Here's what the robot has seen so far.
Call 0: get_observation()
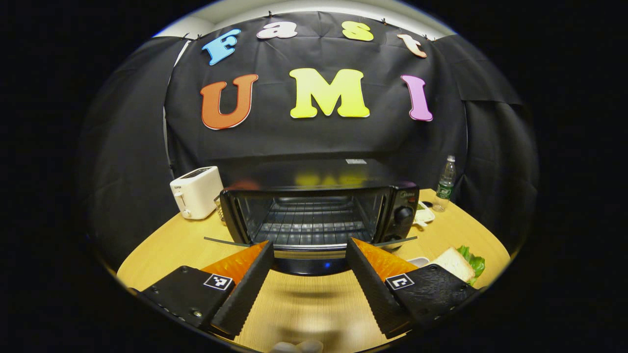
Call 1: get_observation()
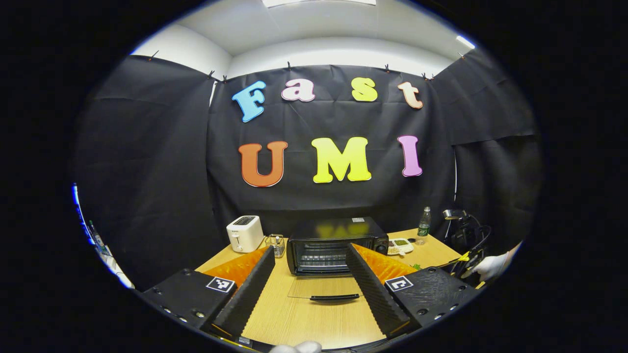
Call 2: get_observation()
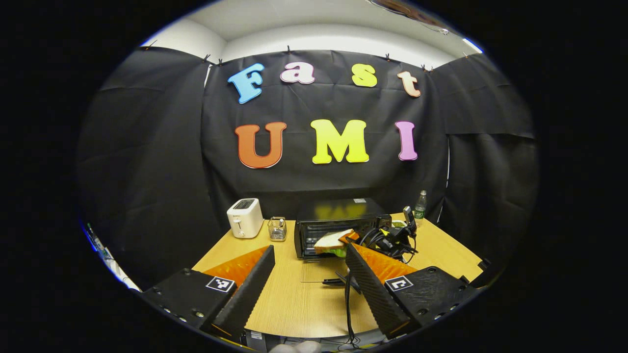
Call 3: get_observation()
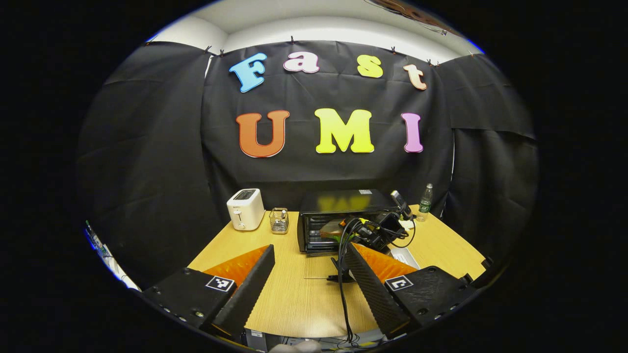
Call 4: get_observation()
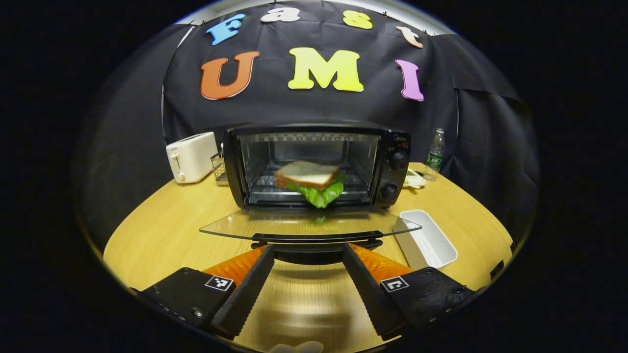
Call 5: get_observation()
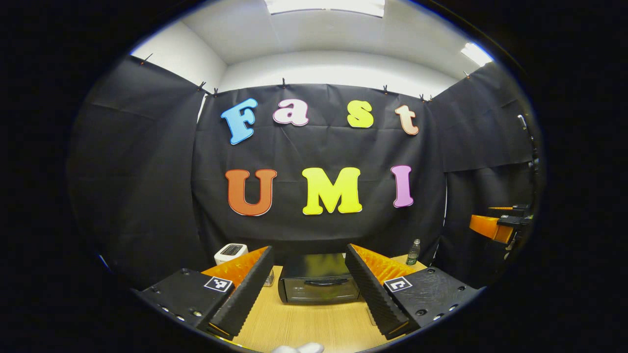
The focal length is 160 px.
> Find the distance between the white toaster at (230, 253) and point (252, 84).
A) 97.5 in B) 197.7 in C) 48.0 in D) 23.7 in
C)
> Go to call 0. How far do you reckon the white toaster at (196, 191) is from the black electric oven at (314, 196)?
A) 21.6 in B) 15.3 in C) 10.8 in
B)
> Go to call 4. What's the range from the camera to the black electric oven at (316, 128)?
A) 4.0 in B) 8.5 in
B)
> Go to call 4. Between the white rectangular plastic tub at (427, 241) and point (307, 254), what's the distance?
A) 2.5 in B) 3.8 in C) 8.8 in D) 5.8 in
C)
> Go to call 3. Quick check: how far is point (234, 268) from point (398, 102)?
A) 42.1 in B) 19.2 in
A)
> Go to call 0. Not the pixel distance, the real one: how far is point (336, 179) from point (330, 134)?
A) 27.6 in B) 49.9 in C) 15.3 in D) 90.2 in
C)
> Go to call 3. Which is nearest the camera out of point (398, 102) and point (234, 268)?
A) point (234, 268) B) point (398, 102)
A)
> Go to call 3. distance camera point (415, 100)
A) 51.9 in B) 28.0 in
B)
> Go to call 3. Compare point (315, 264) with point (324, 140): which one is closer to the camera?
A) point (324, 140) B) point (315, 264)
B)
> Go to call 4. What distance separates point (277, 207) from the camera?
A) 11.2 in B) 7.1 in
A)
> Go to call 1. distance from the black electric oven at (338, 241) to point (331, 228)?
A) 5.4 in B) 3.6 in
B)
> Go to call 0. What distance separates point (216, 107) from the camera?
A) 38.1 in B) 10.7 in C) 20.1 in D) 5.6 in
C)
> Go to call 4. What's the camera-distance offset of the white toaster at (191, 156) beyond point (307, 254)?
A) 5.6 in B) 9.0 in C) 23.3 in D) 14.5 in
B)
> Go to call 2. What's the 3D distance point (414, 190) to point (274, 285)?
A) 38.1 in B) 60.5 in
A)
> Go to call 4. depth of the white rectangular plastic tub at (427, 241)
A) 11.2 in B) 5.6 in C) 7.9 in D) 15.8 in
C)
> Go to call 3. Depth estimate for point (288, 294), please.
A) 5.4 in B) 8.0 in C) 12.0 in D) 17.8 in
C)
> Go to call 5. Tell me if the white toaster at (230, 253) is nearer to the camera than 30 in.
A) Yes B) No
A)
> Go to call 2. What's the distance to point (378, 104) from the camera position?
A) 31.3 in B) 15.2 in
A)
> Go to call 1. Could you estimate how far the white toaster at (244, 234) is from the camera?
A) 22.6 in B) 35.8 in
A)
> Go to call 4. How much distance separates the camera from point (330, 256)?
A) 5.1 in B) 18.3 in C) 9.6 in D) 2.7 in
A)
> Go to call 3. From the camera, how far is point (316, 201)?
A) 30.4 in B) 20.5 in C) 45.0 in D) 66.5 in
B)
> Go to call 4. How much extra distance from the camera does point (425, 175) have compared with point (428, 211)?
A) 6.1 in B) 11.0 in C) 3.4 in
A)
